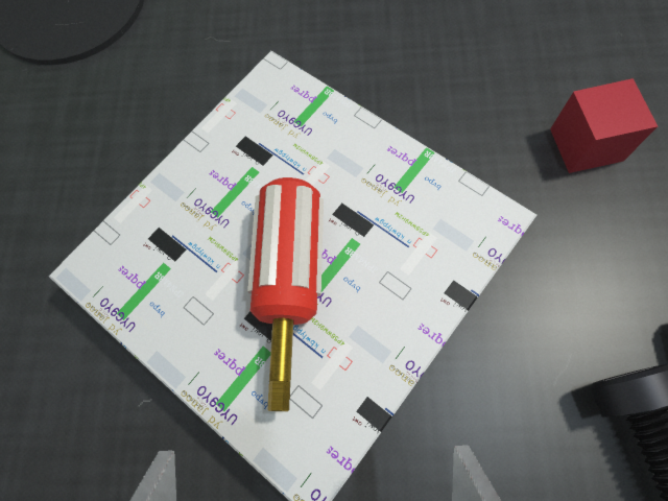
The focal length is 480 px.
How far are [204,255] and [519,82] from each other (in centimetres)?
18.0

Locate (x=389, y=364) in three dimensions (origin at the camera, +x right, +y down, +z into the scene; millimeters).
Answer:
(21, 43, 181)

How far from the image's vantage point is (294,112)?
8.74 inches

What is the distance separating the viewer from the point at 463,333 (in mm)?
207

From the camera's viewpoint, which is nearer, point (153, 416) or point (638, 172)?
point (153, 416)

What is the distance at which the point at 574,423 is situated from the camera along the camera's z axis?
0.192 metres

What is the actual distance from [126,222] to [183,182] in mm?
30

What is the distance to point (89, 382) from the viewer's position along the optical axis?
211mm

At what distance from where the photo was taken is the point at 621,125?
203 mm

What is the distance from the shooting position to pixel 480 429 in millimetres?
193

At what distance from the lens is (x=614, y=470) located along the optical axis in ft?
0.608

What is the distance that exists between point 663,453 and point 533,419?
4.3 centimetres

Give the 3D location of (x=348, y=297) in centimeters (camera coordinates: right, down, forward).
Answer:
(0.6, 1.9, 19.1)

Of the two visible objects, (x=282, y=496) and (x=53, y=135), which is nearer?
(x=282, y=496)

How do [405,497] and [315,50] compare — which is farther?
[315,50]

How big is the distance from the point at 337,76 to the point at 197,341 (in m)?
0.156

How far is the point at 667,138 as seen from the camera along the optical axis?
231 millimetres
